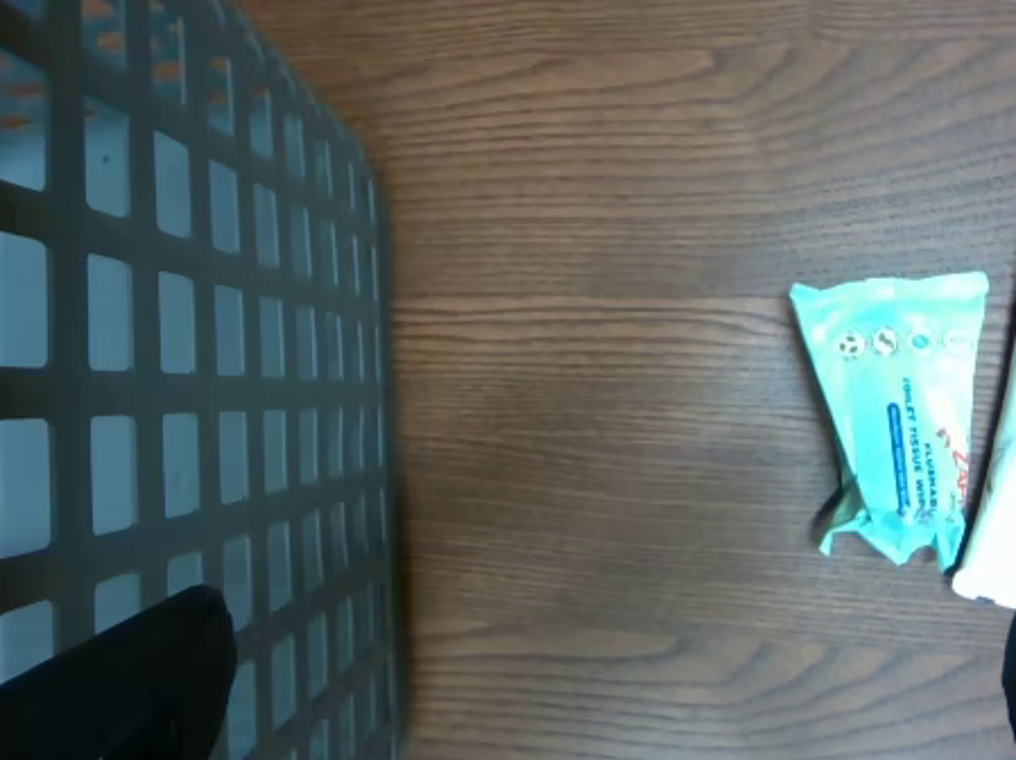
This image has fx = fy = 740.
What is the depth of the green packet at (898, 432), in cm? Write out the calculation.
True size ≈ 12.1 cm
Endpoints: (888, 278), (907, 558)
Size in the image = √((907 − 888)² + (558 − 278)²) = 281 px
Depth = focal length × true size ÷ size in the image = 740 × 12.1 ÷ 281 = 31.9 cm
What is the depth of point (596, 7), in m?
0.368
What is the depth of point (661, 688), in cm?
35.5
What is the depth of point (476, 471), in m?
0.371
